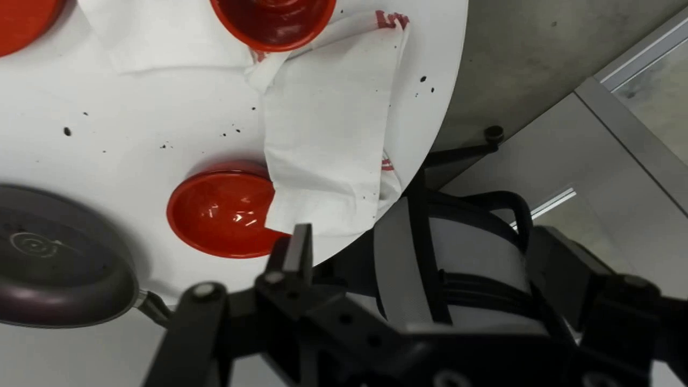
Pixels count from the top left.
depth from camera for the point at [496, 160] The camera is 1.428 metres from the point at [496, 160].
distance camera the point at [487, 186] 1.408 metres from the camera.
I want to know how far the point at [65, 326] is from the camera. About 0.652 metres from the camera.
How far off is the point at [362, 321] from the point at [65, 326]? approx 0.752 metres
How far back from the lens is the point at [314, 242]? The depth is 0.614 metres.
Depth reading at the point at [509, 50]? The depth is 1.220 metres.
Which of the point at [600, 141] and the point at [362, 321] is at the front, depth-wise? That's the point at [362, 321].
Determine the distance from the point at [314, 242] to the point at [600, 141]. 1.020 metres or so.
